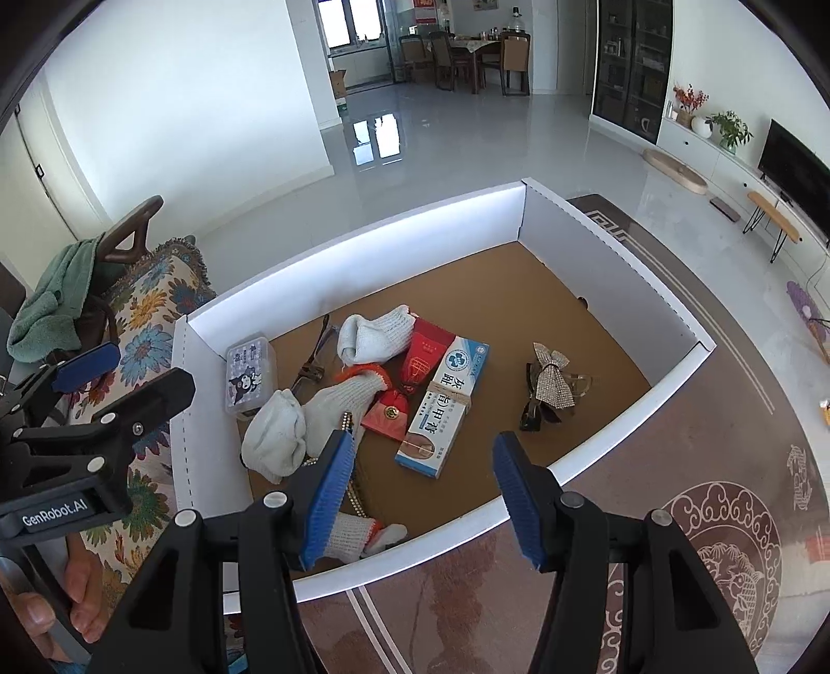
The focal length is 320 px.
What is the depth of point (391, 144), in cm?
205.9
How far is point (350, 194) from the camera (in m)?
1.65
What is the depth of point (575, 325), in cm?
35.9
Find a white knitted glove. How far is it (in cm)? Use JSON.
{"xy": [364, 340], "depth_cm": 29.8}
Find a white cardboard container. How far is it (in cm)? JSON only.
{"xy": [658, 333], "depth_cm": 26.8}
